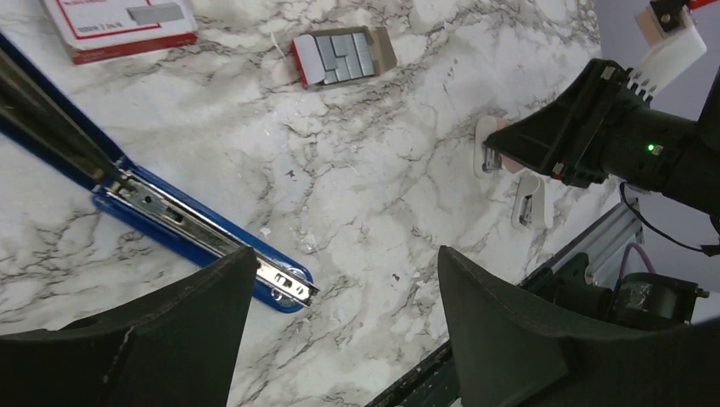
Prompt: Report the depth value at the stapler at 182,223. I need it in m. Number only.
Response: 0.208

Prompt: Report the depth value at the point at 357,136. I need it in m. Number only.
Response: 0.311

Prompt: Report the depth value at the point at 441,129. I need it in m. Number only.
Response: 0.372

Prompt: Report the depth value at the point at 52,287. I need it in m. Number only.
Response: 0.195

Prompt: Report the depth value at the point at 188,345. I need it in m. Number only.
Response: 0.090

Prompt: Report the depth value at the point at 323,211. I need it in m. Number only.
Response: 0.292

